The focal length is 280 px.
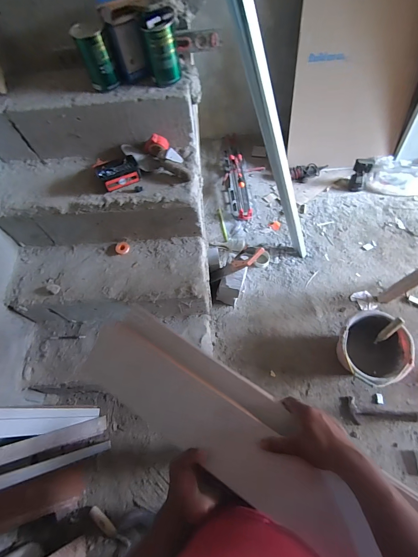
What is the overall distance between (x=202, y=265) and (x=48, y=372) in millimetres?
798

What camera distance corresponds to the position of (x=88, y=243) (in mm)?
1221

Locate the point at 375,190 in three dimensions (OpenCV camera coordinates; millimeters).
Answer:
(1162, -614, 1963)

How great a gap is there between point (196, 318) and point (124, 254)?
410mm

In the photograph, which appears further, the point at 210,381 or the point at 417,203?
the point at 417,203

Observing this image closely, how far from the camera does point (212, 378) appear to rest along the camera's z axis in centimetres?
50.7

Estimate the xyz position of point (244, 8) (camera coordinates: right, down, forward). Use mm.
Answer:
(107, -809, 842)

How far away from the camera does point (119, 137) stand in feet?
3.39

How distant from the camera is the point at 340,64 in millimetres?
1744

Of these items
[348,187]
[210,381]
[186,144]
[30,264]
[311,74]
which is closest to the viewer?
[210,381]

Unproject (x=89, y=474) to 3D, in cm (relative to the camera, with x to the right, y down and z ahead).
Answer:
(-50.5, 83.1, 119.5)

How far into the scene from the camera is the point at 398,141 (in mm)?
2014

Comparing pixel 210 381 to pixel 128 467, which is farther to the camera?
pixel 128 467

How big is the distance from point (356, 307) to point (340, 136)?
1.29 metres

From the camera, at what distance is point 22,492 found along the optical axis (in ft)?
3.02

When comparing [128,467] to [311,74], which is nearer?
[128,467]

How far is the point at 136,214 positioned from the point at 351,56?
67.95 inches

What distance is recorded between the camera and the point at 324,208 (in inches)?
74.48

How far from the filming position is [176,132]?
1036 millimetres

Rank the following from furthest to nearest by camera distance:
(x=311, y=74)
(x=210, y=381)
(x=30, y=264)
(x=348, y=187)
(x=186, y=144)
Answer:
(x=348, y=187)
(x=311, y=74)
(x=30, y=264)
(x=186, y=144)
(x=210, y=381)

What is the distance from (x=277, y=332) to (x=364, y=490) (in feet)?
3.62

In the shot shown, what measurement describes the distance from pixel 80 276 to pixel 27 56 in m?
0.77

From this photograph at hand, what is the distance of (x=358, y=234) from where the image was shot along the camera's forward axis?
1.78 m
